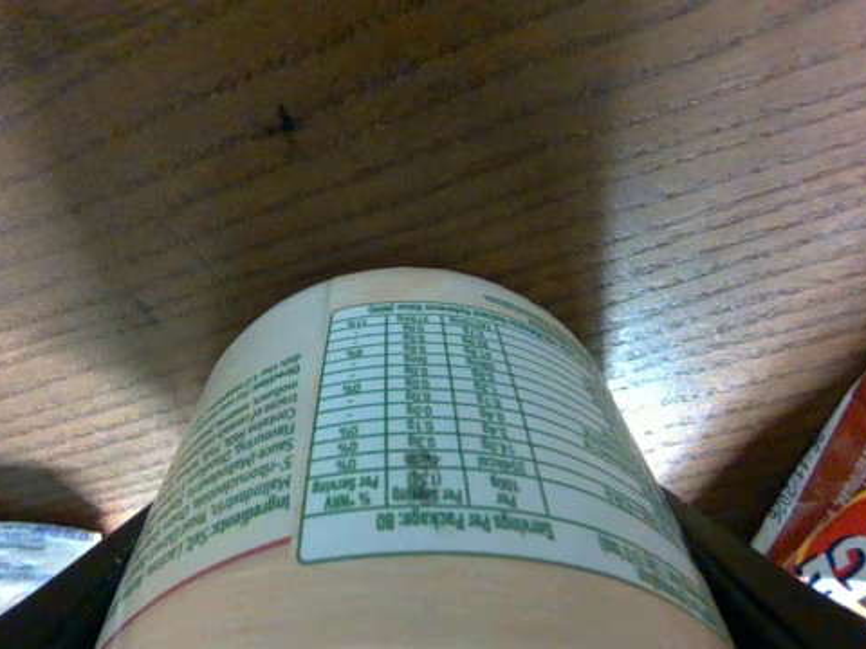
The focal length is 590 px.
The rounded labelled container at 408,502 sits 0.048 m from the gripper's fingertips.
